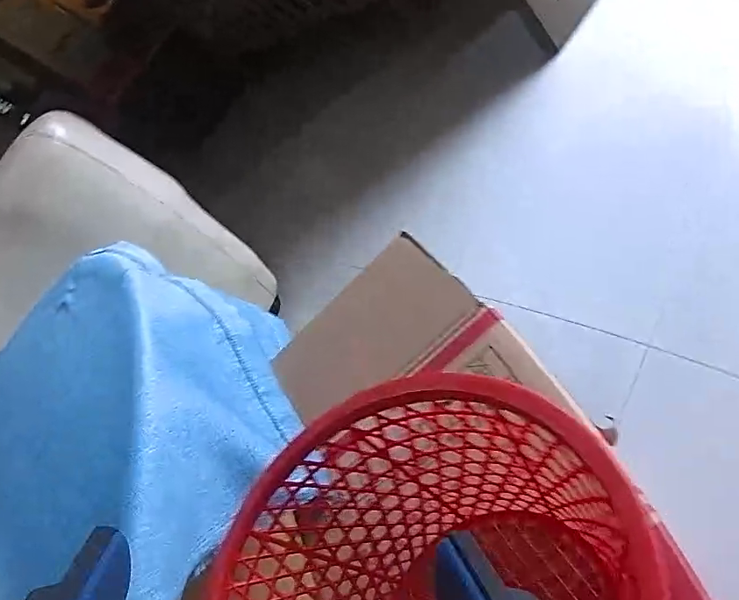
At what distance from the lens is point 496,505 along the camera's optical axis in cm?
32.6

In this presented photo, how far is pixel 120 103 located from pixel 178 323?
2.377 meters

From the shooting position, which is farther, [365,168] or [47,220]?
[365,168]

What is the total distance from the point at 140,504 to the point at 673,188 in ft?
3.151

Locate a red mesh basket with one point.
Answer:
[442, 387]

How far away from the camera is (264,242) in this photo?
1668 mm

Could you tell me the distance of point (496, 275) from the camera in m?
1.029

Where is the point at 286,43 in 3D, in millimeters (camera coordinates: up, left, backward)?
(1320, 363, -2511)

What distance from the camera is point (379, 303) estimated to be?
0.499 m

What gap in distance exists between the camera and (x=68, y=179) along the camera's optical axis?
33.24 inches

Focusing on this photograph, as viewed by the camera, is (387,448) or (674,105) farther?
(674,105)

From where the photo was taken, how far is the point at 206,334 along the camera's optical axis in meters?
0.429

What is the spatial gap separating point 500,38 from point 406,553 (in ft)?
4.788

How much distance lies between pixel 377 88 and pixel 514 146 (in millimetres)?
688

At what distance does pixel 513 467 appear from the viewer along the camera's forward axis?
276 mm

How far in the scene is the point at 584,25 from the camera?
1207mm

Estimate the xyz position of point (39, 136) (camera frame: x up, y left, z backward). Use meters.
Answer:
(0.325, 0.576, -0.818)

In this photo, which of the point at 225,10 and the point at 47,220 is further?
the point at 225,10
